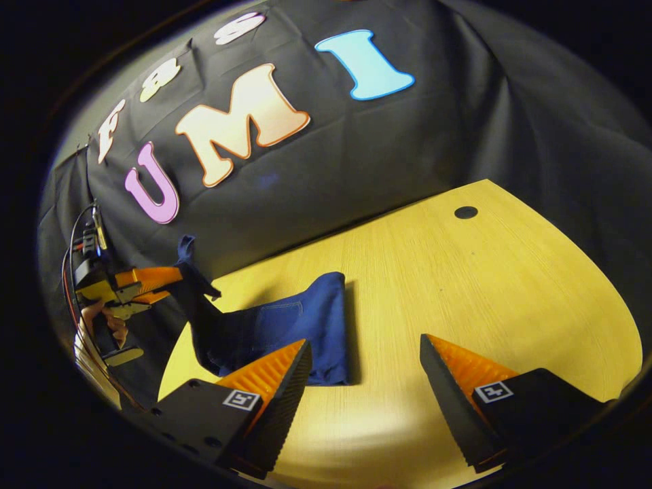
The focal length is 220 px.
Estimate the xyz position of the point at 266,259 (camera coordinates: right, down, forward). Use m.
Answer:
(-0.216, 0.061, 0.764)

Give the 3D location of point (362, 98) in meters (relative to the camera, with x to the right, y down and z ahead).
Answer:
(0.067, -0.401, 0.410)

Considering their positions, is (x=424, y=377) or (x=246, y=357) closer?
(x=424, y=377)

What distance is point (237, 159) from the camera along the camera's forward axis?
1.740 ft

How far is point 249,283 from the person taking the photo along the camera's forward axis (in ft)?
2.230

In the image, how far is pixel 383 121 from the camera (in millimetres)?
437

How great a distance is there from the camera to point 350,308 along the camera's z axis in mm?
385

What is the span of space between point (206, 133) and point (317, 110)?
0.334 meters

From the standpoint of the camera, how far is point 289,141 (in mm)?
496

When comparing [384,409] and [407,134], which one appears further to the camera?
[407,134]

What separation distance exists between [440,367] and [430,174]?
1.800ft

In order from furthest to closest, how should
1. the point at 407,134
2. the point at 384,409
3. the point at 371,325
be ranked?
the point at 407,134 → the point at 371,325 → the point at 384,409

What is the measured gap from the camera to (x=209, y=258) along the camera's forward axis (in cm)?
74.7

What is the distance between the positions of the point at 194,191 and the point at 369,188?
1.768 ft

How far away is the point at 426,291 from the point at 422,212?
0.274 meters

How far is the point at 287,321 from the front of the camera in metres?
0.391

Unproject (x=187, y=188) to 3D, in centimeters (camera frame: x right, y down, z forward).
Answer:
(-45.8, -20.2, 57.7)

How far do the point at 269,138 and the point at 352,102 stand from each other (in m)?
0.233

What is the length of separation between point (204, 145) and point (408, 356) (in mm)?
740

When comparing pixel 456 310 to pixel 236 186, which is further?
pixel 236 186

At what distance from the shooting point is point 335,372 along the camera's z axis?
24.4cm

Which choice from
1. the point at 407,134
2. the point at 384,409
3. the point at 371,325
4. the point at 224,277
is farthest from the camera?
the point at 224,277

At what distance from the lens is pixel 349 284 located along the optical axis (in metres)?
0.438
